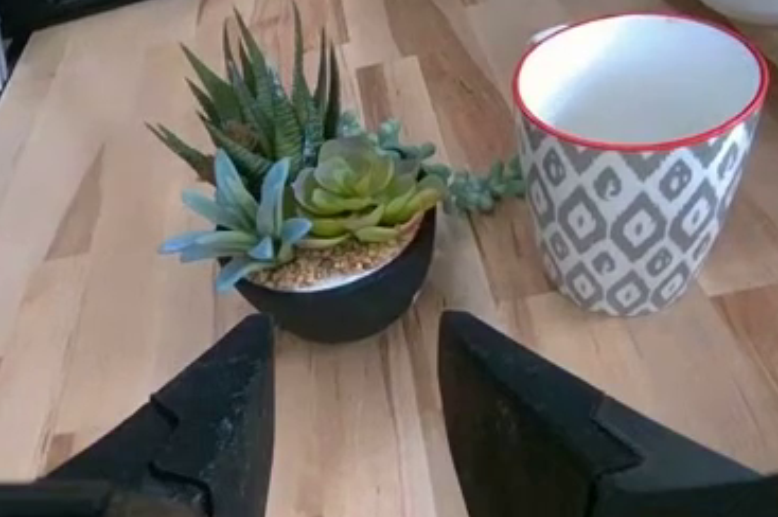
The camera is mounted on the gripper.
To aim the arm at the grey-patterned white mug @ [639, 85], jog it 130 mm right and 10 mm up.
The approach depth from the fingertips to the grey-patterned white mug @ [639, 85] is about 189 mm.
The small potted succulent lies ahead of the gripper tips, along the gripper axis, by 171 mm.
